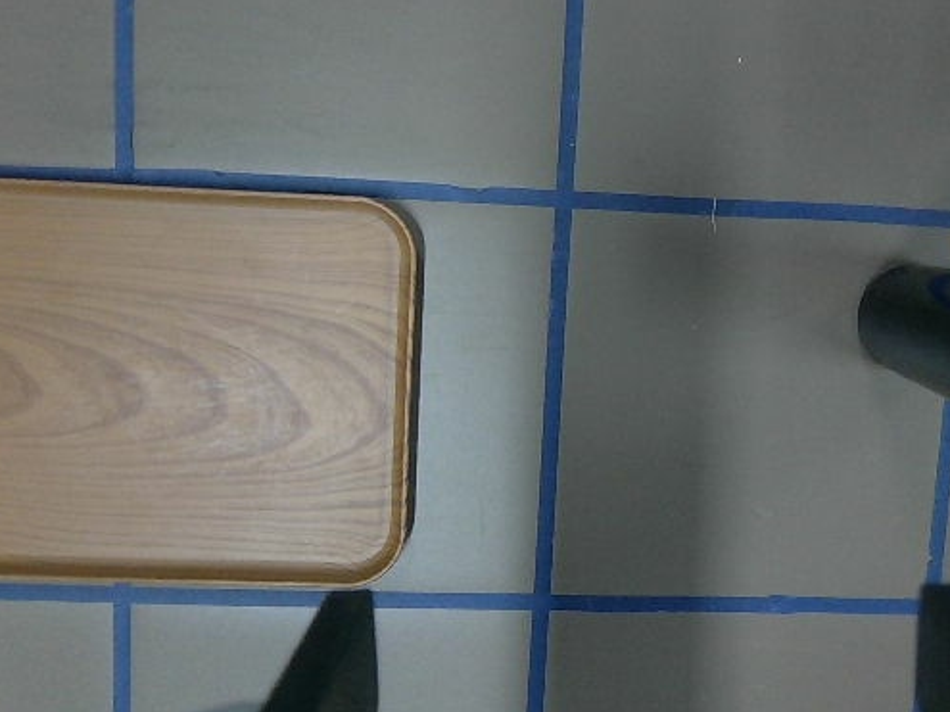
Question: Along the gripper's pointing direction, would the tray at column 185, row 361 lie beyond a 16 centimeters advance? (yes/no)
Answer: Yes

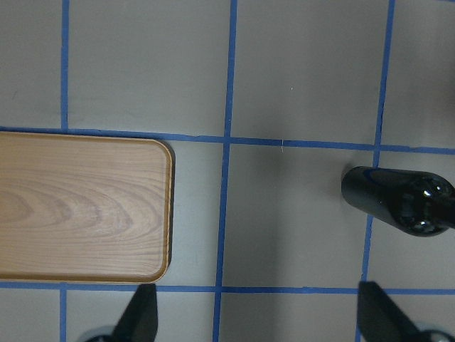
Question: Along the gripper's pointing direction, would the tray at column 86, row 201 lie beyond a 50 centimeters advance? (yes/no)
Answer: No

